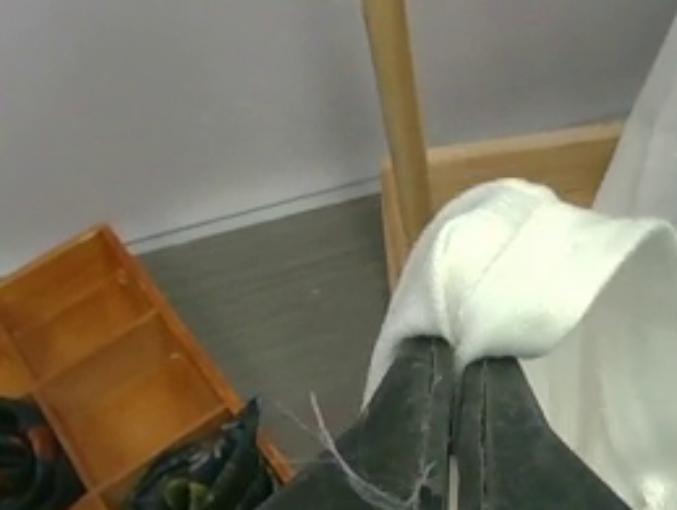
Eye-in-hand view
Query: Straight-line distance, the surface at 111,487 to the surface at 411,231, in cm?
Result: about 21.0 cm
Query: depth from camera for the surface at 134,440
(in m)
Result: about 0.618 m
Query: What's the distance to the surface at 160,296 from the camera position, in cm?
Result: about 64.2 cm
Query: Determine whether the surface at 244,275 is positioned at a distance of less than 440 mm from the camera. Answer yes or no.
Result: no
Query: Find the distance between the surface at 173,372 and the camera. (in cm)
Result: about 63.9 cm
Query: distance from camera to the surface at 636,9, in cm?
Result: about 68.2 cm
